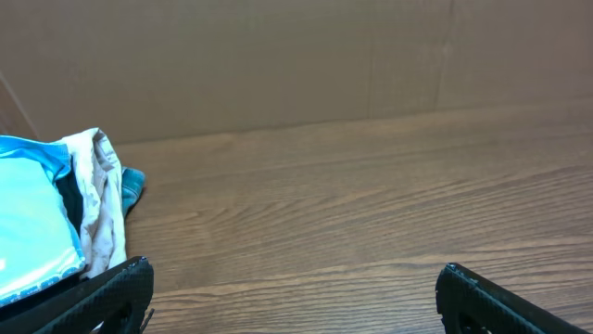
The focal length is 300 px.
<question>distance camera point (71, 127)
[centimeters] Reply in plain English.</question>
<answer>The image puts point (71, 127) at a depth of 59.2cm.</answer>
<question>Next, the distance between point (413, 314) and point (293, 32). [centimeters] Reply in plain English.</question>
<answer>Going straight from point (413, 314) to point (293, 32) covers 47.0cm.</answer>
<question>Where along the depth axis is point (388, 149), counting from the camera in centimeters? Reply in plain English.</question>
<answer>The camera sees point (388, 149) at a depth of 50.8cm.</answer>
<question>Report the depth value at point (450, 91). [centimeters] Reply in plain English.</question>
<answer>Point (450, 91) has a depth from the camera of 62.3cm.</answer>
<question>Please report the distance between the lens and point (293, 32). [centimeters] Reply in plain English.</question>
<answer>In camera coordinates, point (293, 32) has a depth of 53.2cm.</answer>
